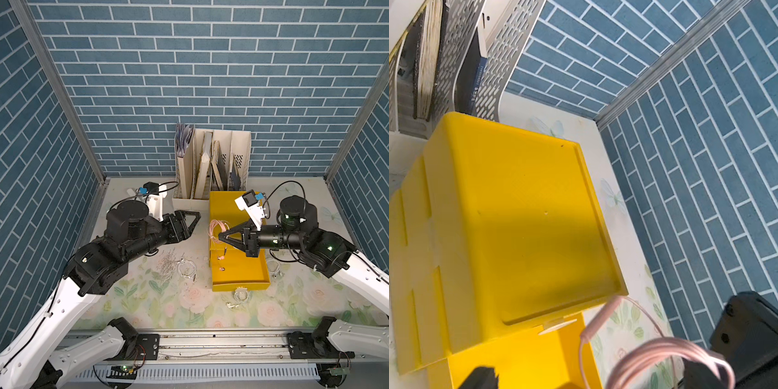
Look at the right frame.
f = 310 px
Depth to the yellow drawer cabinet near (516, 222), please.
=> About 29.5 centimeters from the camera.
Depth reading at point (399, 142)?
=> That's 41.4 centimeters.
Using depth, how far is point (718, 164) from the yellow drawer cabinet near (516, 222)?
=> Around 62.3 centimeters.
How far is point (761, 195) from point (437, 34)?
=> Somewhere around 69.4 centimeters.
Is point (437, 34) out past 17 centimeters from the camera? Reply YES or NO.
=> YES
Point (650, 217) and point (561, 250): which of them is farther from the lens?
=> Looks like point (650, 217).
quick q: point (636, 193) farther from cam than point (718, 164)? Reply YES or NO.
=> YES
